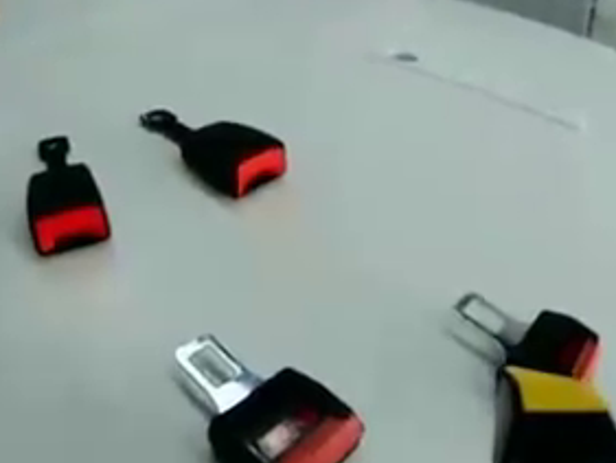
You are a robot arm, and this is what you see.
(1) What distance is there between pixel (264, 189) and pixel (176, 266)? [metres] Leave out the unit.
Solution: 0.095
(2) What's the camera depth reading for pixel (176, 266)? [metres] Leave out the unit.
Solution: 0.261
(3) What's the distance to pixel (478, 448) from the camera position? [metres] Leave out the unit.
Solution: 0.190
(4) Pick the nearer of pixel (542, 242) and pixel (7, 303).
Solution: pixel (7, 303)
(5) Quick one: pixel (264, 189) or pixel (516, 347), which is farther out from the camera?
Solution: pixel (264, 189)
(6) What's the depth of pixel (42, 42) in this frame? [metres] Leave out the unit.
Solution: 0.575
(7) How far do you reckon pixel (542, 242) is from pixel (7, 303)? [metres] Leave out the unit.
Solution: 0.351
